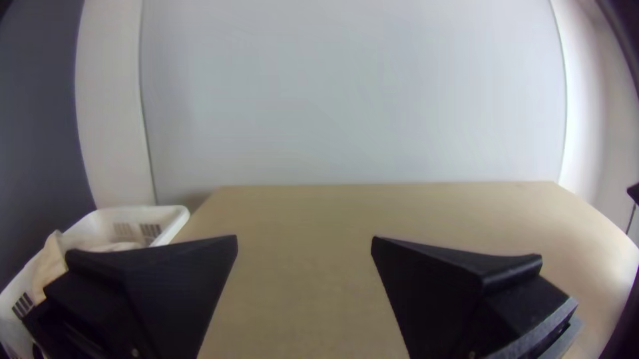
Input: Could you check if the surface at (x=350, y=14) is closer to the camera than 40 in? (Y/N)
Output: Y
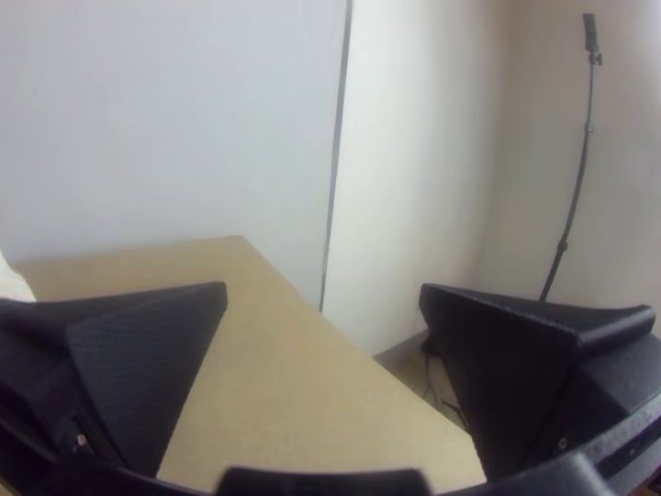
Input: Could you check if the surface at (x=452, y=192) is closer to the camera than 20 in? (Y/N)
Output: N
